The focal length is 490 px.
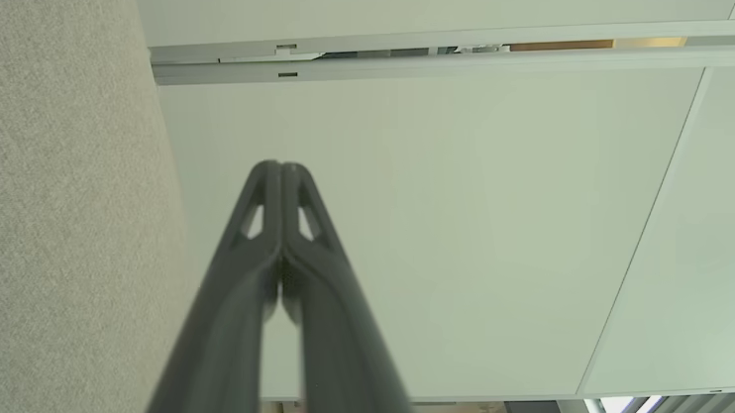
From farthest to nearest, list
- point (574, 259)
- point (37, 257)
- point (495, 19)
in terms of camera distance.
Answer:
1. point (574, 259)
2. point (495, 19)
3. point (37, 257)

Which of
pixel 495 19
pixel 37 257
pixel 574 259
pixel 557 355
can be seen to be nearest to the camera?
pixel 37 257

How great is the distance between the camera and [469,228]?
3.413 ft

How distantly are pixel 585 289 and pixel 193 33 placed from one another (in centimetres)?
97.3

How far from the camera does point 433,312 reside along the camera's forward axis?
3.824 feet

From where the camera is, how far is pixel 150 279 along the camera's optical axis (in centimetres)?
40.6

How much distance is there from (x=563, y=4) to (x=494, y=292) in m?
0.62

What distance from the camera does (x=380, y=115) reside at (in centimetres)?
91.1

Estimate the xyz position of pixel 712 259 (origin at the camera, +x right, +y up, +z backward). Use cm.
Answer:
(69.3, -10.3, -113.8)

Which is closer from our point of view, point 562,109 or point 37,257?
point 37,257

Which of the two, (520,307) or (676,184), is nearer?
(676,184)

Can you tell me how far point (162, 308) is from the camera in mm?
442

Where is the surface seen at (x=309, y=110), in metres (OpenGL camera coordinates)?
(-0.106, 0.181, -0.895)

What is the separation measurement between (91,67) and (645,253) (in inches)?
43.96

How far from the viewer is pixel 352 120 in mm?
916

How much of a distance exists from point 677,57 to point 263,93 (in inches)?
26.61

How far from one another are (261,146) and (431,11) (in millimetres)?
397

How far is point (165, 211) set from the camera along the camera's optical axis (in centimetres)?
45.8

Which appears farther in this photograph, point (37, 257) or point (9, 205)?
point (37, 257)

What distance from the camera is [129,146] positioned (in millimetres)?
354

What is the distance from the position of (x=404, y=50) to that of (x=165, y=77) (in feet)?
1.42

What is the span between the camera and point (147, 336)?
1.304 ft

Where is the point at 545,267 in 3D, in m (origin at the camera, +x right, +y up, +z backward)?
(0.363, -0.123, -1.119)
